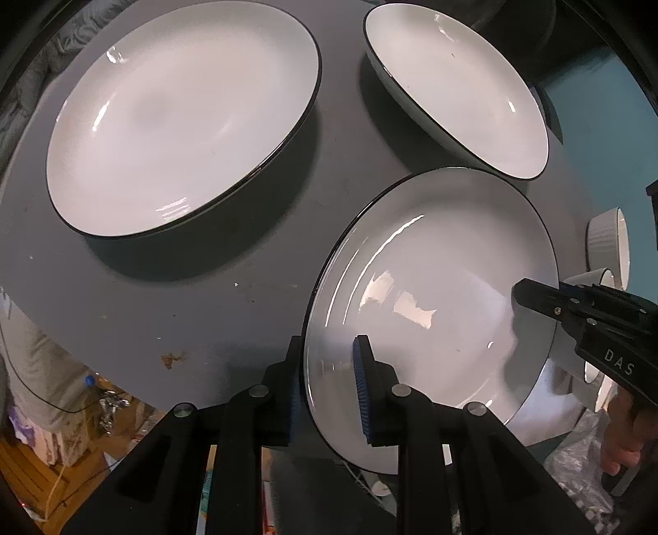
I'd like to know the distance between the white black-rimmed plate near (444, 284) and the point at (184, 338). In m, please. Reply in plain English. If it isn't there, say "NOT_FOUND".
Straight-line distance, the white black-rimmed plate near (444, 284) to the point at (184, 338): 0.134 metres.
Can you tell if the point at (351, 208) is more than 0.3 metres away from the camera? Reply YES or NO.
NO.
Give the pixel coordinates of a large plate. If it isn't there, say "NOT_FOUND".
(181, 119)
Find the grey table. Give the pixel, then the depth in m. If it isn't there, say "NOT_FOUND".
(173, 305), 0.106 metres
